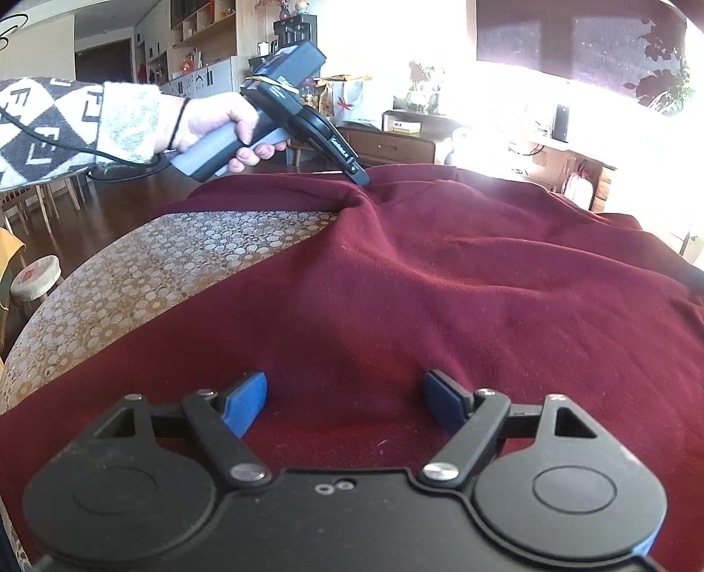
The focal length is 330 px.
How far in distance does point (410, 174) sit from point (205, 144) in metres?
0.238

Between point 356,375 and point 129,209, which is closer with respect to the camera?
point 356,375

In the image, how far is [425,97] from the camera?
152.9cm

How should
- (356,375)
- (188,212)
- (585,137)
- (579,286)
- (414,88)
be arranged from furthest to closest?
(414,88), (585,137), (188,212), (579,286), (356,375)

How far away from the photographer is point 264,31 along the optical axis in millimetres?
2020

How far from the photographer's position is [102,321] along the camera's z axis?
201 mm

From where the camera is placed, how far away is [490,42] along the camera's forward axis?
3.930 feet

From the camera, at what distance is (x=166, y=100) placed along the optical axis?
239 millimetres

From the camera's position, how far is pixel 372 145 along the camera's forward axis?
1741 mm

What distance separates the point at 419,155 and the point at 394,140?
174 mm

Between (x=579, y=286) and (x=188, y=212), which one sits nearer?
(x=579, y=286)

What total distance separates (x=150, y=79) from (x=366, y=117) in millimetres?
4054

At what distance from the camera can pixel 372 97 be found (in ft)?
5.016

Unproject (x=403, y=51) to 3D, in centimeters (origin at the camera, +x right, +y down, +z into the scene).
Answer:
(34.4, -156.6, 157.6)

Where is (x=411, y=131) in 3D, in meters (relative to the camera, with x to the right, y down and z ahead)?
(0.349, -0.945, 1.613)

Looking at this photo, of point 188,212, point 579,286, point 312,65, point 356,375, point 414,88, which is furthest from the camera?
point 414,88

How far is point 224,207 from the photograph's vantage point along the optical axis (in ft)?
1.179

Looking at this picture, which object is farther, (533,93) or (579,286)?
(533,93)

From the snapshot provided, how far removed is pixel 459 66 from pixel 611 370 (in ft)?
6.333

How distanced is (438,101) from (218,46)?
7.945 feet

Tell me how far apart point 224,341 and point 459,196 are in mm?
269

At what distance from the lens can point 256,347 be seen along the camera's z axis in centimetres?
16.6

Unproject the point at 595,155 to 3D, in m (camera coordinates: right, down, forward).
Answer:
(1.149, -0.684, 1.075)
